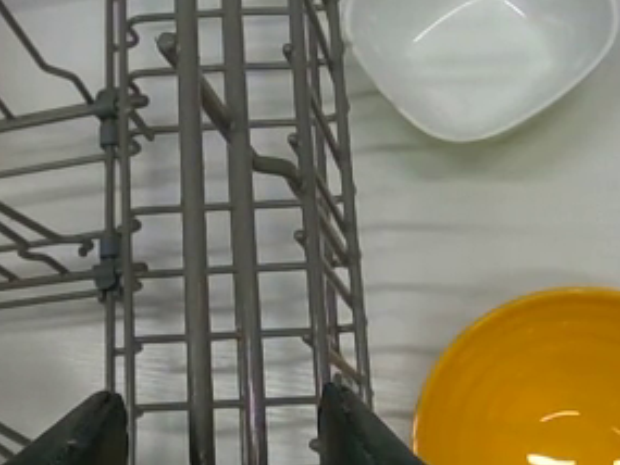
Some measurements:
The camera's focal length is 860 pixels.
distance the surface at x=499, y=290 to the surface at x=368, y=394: 7.9 cm
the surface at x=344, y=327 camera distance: 36.9 cm
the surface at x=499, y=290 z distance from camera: 38.1 cm
